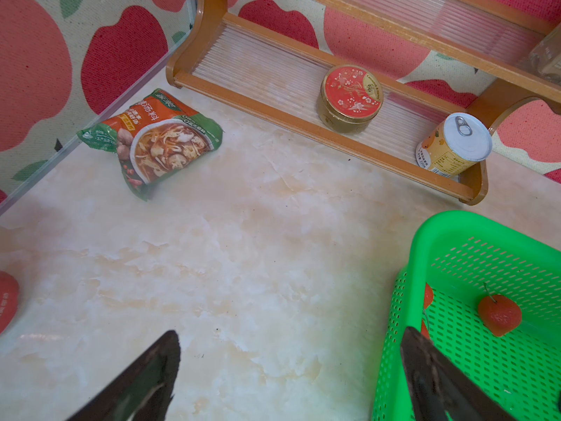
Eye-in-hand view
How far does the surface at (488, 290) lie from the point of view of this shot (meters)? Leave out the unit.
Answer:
0.273
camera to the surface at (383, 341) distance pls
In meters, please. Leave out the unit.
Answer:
0.268
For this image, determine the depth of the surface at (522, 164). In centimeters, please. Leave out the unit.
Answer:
44.9
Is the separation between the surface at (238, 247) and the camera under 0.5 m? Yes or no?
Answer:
Yes
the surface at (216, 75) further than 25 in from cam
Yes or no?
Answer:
No
